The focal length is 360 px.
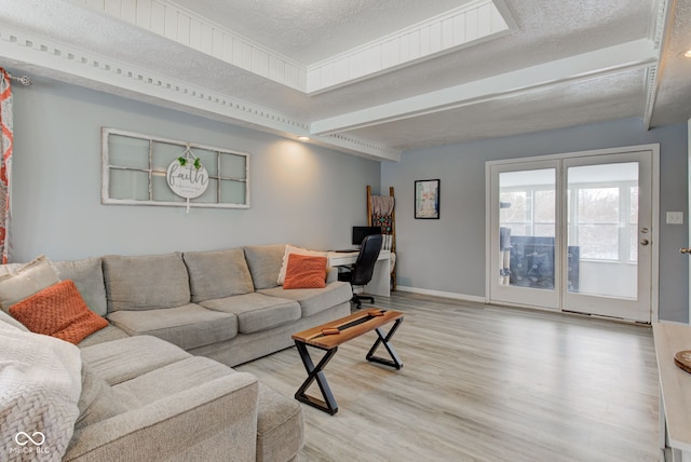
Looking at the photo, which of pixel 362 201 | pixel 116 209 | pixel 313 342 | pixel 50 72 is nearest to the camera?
pixel 313 342

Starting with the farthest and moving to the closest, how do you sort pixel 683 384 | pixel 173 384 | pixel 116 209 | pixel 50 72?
1. pixel 116 209
2. pixel 50 72
3. pixel 173 384
4. pixel 683 384

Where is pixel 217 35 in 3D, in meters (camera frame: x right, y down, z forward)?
(-0.95, -1.45, 2.68)

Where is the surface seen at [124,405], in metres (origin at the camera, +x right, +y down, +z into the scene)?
(-0.85, 0.67, 1.39)

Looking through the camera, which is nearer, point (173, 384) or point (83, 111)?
point (173, 384)

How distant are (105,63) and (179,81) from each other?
0.56m

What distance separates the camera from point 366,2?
234cm

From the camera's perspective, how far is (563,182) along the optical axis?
459 cm

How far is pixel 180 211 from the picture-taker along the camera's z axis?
141 inches

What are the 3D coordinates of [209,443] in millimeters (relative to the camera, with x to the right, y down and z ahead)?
(-400, 626, 1067)

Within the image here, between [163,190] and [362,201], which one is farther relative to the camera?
[362,201]

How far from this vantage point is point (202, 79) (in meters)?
3.13

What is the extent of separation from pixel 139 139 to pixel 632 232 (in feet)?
17.4

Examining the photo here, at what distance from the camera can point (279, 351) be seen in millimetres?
3252

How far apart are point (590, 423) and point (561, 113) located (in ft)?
10.5

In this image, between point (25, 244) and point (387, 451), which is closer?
point (387, 451)

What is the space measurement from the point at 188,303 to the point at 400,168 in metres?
4.14

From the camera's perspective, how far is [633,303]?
4.15m

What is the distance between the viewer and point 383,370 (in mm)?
2838

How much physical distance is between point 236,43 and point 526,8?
2030 millimetres

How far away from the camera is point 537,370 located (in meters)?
2.85

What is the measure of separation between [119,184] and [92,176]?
0.20 metres

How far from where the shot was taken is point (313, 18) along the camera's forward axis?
2.51 meters
